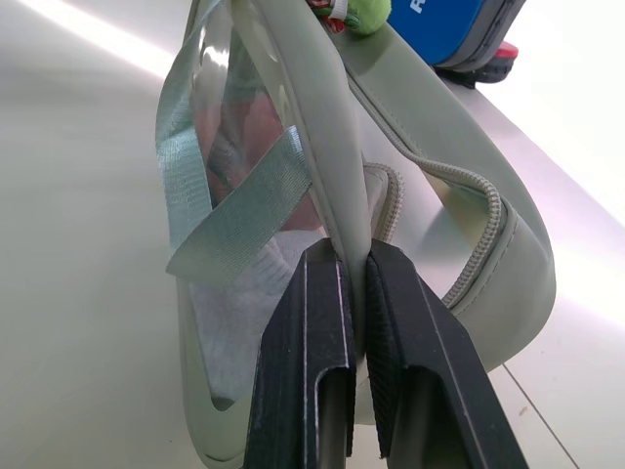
Query: does the point at (570, 447) sit further than 51 cm away from the lens
Result: nope
Query: how far the point at (193, 69) from the point at (603, 206)
Tell me briefly.
Result: ~61.7 cm
Query: the depth at the point at (263, 216)? Tell me briefly.
Result: Maybe 12.2 cm.
Query: For this image, determine the depth of the point at (603, 206). Answer in a sentence.
Result: The point at (603, 206) sits about 56.2 cm away.
